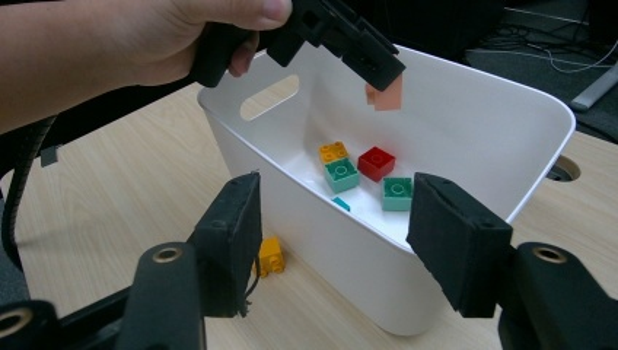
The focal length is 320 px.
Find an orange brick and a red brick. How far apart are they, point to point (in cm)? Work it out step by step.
Orange brick: at (333, 152), depth ≈ 38.8 cm
Red brick: at (376, 162), depth ≈ 36.7 cm
Difference in the image plane ≈ 5.1 cm
Depth difference = 38.8 - 36.7 = 2.1 cm
Distance = √(difference in the image plane² + depth difference²) = √(5.1² + 2.1²) = 5.5 cm
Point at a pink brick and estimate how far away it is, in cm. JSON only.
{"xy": [386, 94], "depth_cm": 23.3}
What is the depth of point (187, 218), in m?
0.371
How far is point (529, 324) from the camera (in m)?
0.063
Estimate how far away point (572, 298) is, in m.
0.054
